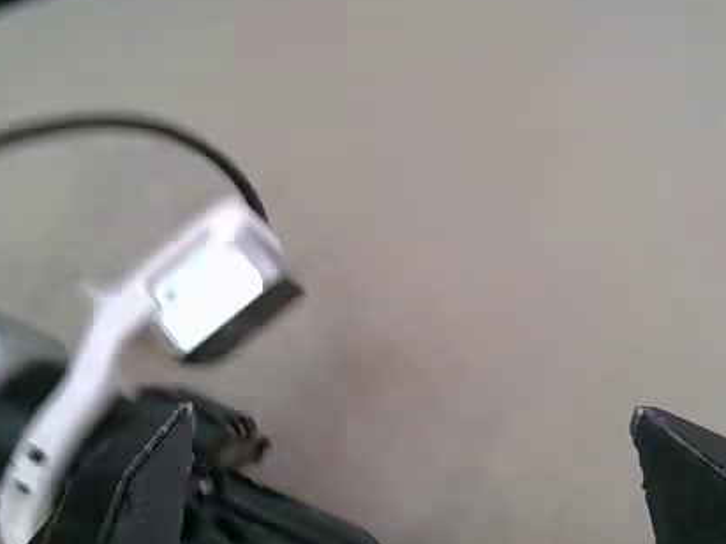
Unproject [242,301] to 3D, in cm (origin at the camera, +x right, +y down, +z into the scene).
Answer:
(-3.1, 0.8, 17.8)

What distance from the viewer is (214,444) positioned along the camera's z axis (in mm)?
184

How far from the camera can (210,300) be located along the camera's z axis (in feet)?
0.581

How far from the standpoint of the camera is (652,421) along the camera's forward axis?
9.6 cm

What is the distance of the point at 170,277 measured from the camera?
0.176 m

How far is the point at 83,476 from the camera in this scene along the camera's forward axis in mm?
78

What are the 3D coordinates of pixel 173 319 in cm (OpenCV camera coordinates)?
(-4.9, 1.2, 17.7)

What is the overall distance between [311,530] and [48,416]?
0.241ft

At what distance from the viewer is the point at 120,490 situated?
7.3 centimetres

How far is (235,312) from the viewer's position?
0.584 ft

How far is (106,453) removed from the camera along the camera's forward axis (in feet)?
0.270

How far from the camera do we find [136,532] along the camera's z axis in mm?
73

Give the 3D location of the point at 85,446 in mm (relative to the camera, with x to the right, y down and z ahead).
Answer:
(-72, 45, 173)
